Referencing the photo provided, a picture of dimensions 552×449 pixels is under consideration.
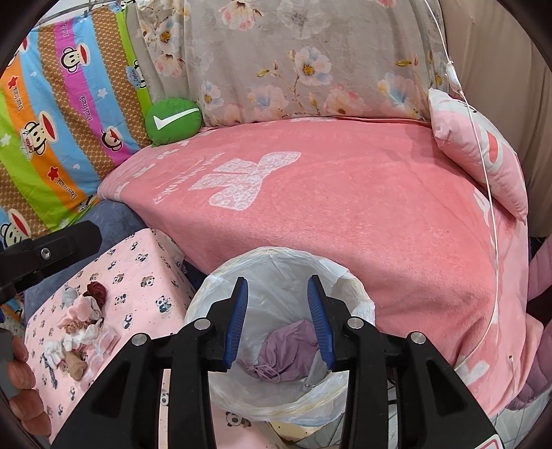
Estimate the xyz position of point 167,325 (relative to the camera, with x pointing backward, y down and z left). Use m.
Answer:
(-0.276, 0.144, 0.170)

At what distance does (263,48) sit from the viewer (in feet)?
2.09

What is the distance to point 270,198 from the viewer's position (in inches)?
16.17

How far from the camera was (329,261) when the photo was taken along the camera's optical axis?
29.6 cm

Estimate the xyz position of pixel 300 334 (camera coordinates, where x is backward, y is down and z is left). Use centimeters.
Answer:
(-40.5, 21.0, -4.7)

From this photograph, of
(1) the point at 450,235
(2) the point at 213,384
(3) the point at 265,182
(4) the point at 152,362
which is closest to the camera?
(4) the point at 152,362

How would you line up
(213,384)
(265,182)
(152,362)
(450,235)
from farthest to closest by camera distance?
(265,182), (450,235), (213,384), (152,362)

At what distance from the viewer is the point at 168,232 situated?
0.55 m

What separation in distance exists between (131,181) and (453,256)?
39.07 inches

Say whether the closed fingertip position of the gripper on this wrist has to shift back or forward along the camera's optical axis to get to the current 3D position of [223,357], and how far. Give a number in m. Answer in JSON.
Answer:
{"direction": "back", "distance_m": 0.061}

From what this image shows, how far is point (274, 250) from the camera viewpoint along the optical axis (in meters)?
0.34

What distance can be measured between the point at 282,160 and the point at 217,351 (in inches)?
20.23

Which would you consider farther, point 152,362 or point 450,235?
point 450,235

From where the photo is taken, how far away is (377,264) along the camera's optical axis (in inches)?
10.50

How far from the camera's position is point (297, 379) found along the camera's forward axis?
36.4 cm

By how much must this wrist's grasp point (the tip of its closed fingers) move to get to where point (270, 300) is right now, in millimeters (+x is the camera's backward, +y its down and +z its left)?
(-270, 95, 15)

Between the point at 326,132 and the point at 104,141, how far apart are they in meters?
1.07

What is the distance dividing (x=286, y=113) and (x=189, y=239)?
2.347 feet

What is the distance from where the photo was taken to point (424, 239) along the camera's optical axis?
26.5 centimetres

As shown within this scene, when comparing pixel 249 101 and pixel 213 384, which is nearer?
pixel 213 384

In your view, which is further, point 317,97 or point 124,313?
point 317,97

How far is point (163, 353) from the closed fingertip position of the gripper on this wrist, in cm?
7.9

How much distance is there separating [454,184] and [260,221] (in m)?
0.42

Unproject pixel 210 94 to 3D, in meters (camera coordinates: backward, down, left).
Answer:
(-0.907, -0.720, 0.347)

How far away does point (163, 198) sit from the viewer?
1.681 feet

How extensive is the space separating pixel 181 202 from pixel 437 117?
2.146ft

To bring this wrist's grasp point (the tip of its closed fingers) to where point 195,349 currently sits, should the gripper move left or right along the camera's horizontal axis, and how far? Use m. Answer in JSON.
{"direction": "left", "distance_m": 0.031}
